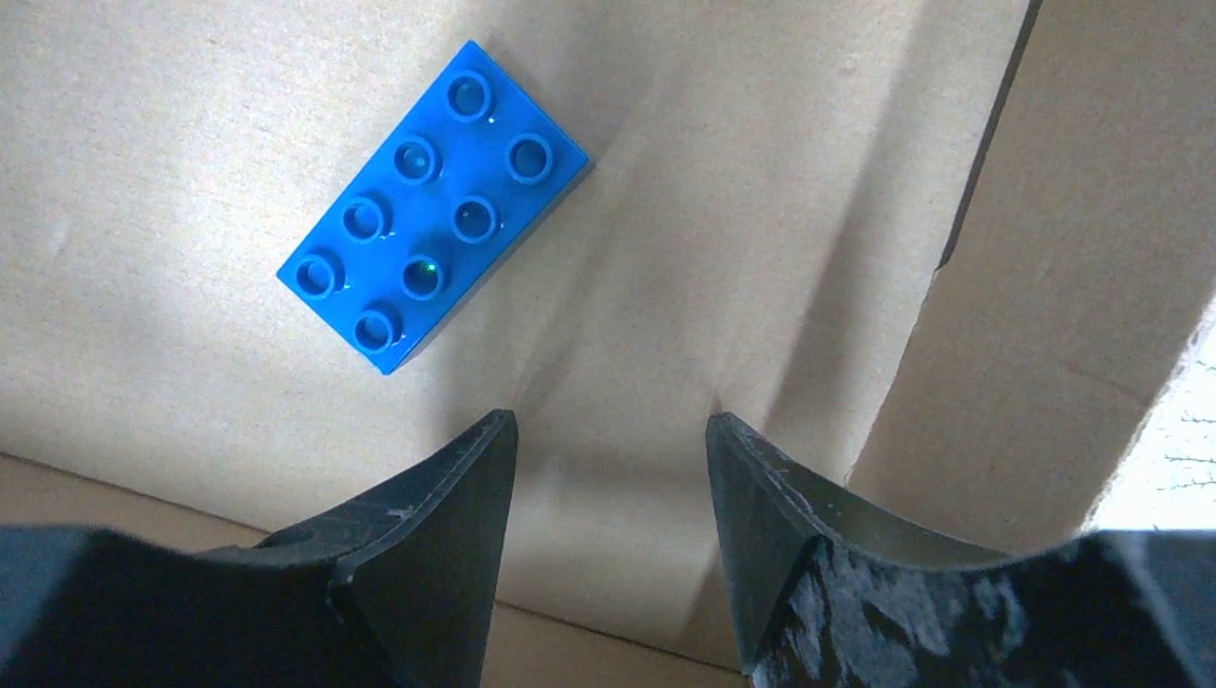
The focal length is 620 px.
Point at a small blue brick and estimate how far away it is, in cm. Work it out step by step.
Location: (475, 165)
Endpoints: (323, 319), (532, 102)
Apparent size = sqrt((532 - 323)^2 + (319 - 102)^2) = 301 px
Actual size ≈ 6.3 cm
Distance = focal length * actual size / apparent size = 620 * 6.3 / 301 = 13.0 cm
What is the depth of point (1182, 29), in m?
0.095
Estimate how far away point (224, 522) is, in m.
0.166
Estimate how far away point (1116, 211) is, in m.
0.097
